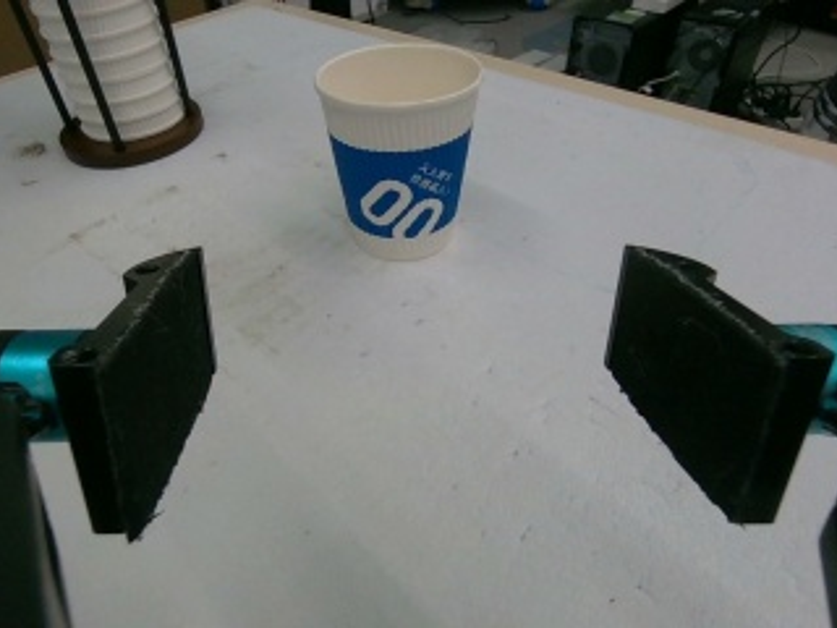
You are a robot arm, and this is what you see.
Check the length of the paper cup near x=404, y=142. Reply in plain English.
I'd guess 10.9 centimetres.
What's the paper cup near x=404, y=142's width? Reply in plain English.
I'd estimate 6.4 centimetres.
Depth of the paper cup near x=404, y=142 from the viewer? Reply in plain English.
Depth: 25.4 centimetres.
